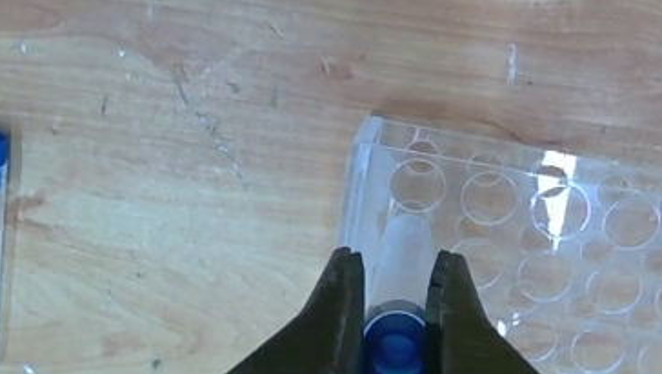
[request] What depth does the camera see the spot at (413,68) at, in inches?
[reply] Its depth is about 8.9 inches.
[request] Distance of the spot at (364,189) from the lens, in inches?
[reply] That's 9.4 inches.
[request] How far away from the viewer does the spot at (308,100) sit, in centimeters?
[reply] Its depth is about 23.4 centimeters.
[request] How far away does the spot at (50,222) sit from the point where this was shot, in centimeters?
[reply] Somewhere near 25.9 centimeters.
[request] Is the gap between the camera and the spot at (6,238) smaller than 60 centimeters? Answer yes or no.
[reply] Yes.
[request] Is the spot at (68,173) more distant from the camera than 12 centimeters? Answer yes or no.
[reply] Yes.
